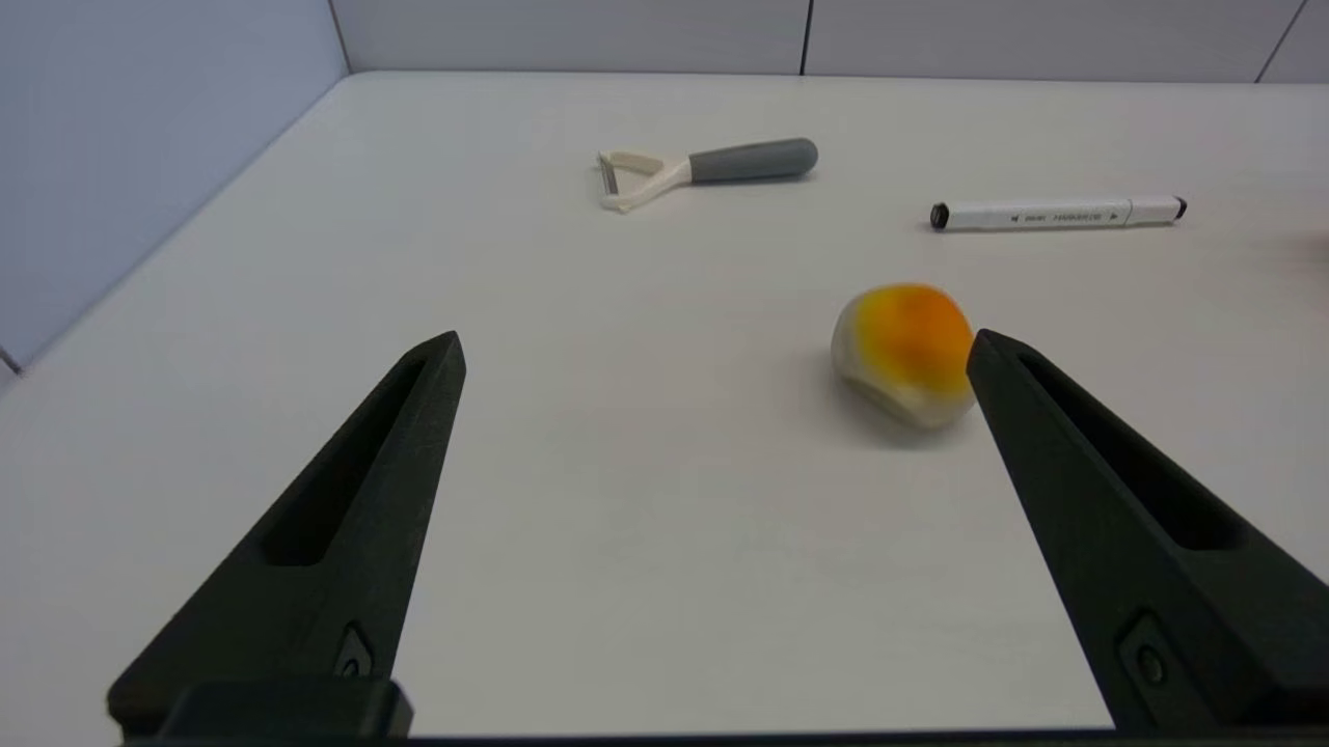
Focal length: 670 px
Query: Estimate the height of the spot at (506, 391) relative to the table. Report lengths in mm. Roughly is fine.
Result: 0 mm
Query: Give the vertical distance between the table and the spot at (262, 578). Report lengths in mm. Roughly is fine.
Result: 141 mm
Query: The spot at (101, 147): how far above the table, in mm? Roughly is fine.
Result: 58 mm
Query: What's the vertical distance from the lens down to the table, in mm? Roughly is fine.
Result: 204 mm
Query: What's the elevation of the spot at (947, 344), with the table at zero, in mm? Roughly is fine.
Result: 41 mm
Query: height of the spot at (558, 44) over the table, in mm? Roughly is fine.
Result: 25 mm
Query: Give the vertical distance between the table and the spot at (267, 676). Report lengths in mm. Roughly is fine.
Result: 142 mm
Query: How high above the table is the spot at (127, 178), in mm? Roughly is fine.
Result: 40 mm
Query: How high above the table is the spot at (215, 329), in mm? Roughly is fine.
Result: 0 mm
